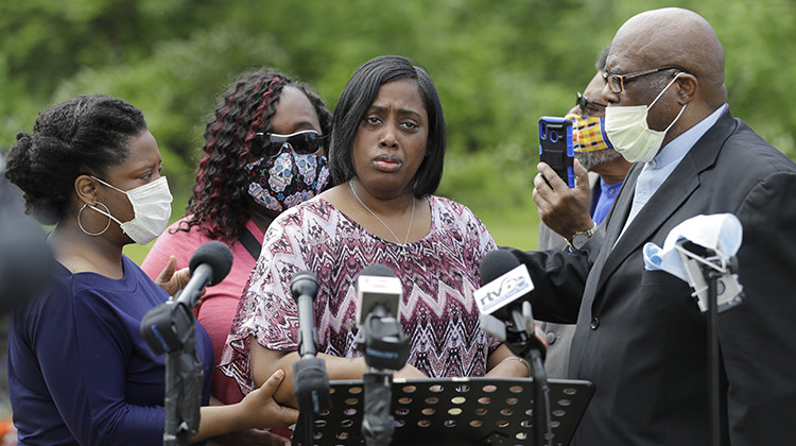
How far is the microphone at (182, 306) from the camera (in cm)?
254.1
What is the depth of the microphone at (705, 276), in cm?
272.7
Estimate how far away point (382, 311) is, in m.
2.436
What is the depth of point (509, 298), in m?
2.711
